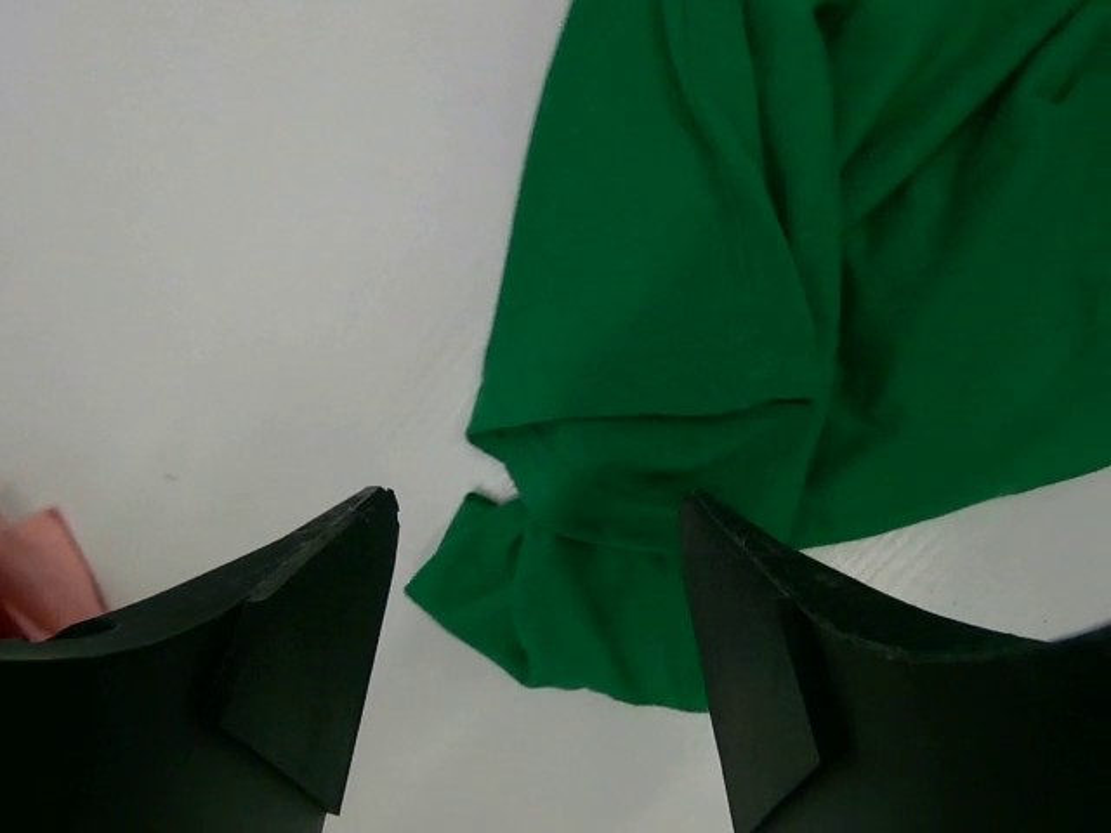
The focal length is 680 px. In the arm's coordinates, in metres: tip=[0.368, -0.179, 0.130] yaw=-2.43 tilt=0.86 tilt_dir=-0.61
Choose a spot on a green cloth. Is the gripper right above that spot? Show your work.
Green cloth: at (808, 285)
Spot straight below the gripper: (606, 460)
Error right in the image ≈ 0.062 m
Error up in the image ≈ 0.056 m
Image right, in the arm's axes = (cos(yaw), sin(yaw)) = (cos(-2.43), sin(-2.43)) = (-0.757, -0.653)
Image up, in the arm's axes = (-sin(yaw), cos(yaw)) = (0.653, -0.757)
Move = error right * image right + error up * image up = 0.062 * (-0.757, -0.653) + 0.056 * (0.653, -0.757) = (-0.010, -0.083) m
Target = tip + move = (0.368, -0.179) + (-0.010, -0.083) = (0.358, -0.262) m
Distance to move = sqrt((-0.010)^2 + (-0.083)^2) = 0.084 m
Lined up (within 0.02 m)? 0.084 >= 0.02, so no
